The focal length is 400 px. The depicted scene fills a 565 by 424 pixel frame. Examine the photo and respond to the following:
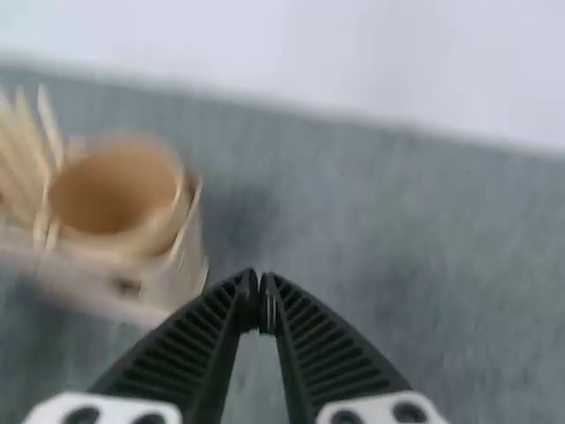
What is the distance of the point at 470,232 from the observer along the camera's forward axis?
0.44 m

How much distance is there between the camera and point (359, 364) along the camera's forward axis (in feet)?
0.30

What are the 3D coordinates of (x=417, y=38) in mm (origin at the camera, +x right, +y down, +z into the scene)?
(136, -186, 427)

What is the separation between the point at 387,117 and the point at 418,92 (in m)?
0.05

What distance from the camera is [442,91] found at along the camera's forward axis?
0.48 meters

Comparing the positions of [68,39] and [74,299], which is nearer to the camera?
[74,299]

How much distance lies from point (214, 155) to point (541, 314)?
38.4cm

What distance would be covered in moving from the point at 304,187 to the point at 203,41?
0.21 metres

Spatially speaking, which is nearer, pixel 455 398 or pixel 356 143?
pixel 455 398

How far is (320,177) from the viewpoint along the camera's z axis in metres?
0.45

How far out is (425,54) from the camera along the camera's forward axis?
0.44 m

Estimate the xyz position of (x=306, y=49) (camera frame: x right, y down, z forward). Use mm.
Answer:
(20, -187, 458)

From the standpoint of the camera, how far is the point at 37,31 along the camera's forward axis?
1.606ft

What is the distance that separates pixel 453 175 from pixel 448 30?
16.1 centimetres

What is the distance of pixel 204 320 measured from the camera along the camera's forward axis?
10.5 centimetres

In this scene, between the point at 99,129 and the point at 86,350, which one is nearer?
the point at 86,350

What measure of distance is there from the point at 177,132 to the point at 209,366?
0.42m

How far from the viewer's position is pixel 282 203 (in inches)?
16.93

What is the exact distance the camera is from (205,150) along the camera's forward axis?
1.505 ft

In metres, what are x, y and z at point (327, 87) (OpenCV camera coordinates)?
(0.048, -0.155, 0.493)

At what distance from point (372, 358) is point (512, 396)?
35.6cm
